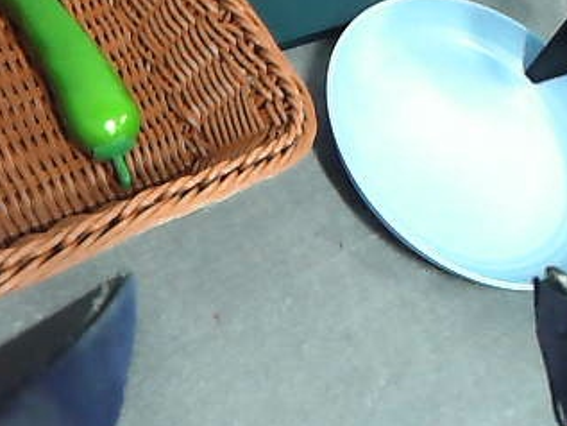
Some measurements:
**Need depth of the glossy green pepper @ (65, 45) from the camera.**
The depth is 375 millimetres.

**Need depth of the plate @ (469, 144) from the camera.**
The depth is 487 millimetres.

**Need depth of the point at (102, 76) from the camera.**
The depth is 372 millimetres.

**Need depth of the wicker basket @ (276, 133) from the camera.**
The depth is 374 millimetres.

**Need depth of the point at (333, 425) from the camera.**
The depth is 383 millimetres.

**Need depth of the point at (372, 135) from the camera.**
The depth is 465 millimetres.

**From the camera, how far is the point at (322, 274)?**
Approximately 415 millimetres.

**does the point at (521, 181) sit closer to the lens than the point at (219, 27) does
Write 1 for yes and 0 for no.**
0

